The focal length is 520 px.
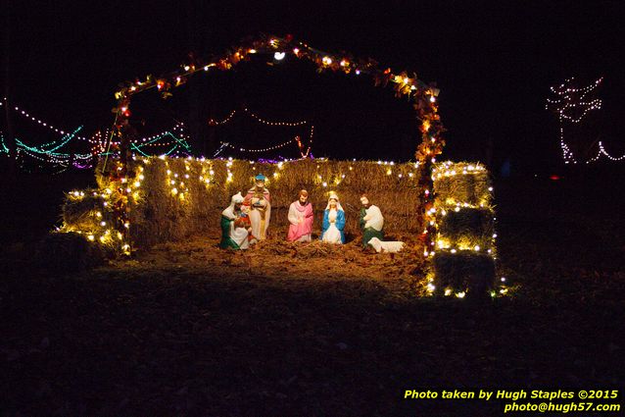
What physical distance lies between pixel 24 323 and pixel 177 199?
7022mm

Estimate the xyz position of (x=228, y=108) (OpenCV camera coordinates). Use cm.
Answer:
(-472, -563, 2953)

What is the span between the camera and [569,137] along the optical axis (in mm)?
27000

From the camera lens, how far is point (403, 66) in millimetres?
29359

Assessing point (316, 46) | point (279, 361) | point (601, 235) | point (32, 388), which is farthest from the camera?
point (316, 46)

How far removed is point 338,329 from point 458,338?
4.64ft

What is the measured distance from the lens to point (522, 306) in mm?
7387

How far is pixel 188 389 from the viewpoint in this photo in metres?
4.63

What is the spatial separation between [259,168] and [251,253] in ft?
16.9

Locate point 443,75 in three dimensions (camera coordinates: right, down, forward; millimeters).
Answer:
(7643, -7787, 30625)

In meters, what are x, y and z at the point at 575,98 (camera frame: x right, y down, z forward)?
(13.36, -5.57, 26.62)

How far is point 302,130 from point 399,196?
53.9ft

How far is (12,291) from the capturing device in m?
7.30

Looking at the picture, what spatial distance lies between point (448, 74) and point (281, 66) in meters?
9.73

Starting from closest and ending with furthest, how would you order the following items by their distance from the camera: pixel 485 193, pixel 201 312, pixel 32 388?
pixel 32 388
pixel 201 312
pixel 485 193

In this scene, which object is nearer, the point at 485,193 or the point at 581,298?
the point at 581,298

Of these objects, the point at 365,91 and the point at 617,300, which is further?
the point at 365,91

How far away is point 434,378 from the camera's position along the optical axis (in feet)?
16.6

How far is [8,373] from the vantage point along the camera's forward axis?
473 centimetres

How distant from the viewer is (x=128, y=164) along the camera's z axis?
10648 millimetres

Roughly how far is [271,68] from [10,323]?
25654 millimetres

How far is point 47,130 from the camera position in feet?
82.5

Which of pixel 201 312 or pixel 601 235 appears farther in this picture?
pixel 601 235
